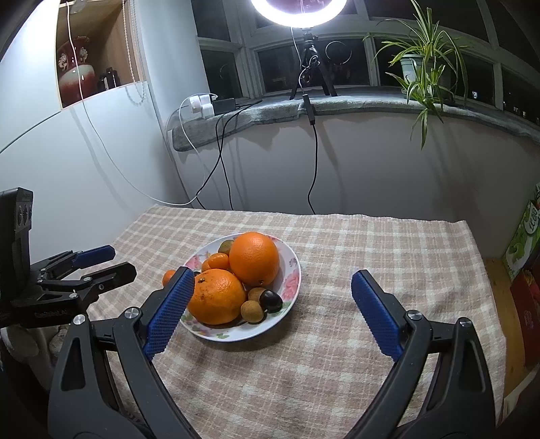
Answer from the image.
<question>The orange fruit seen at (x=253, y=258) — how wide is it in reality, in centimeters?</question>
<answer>Around 6.1 cm, I'd say.</answer>
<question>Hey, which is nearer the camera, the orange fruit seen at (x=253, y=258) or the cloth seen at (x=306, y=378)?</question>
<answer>It's the cloth.</answer>
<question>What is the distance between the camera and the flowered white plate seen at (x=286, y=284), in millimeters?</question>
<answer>Estimated at 248 mm.</answer>
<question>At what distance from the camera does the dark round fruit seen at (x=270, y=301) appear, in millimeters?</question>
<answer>It's roughly 212 mm from the lens.</answer>
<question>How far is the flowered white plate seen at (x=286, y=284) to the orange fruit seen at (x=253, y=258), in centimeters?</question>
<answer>~5.3 cm</answer>
